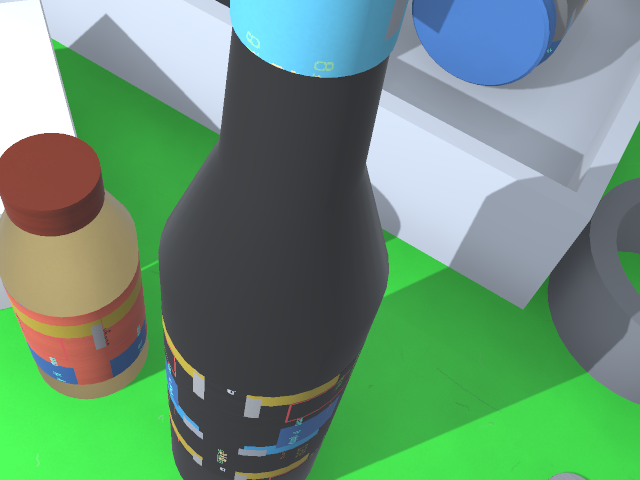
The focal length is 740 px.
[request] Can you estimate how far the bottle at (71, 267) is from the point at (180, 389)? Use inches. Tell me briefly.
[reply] I get 2.1 inches.
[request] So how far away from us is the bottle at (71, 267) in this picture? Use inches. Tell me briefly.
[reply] 9.1 inches, roughly.
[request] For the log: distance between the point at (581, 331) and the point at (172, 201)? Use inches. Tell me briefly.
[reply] My estimate is 8.0 inches.
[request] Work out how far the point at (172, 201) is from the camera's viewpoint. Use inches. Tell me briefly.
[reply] 14.4 inches from the camera.
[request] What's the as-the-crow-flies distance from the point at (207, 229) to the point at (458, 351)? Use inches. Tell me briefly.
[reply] approx 8.1 inches
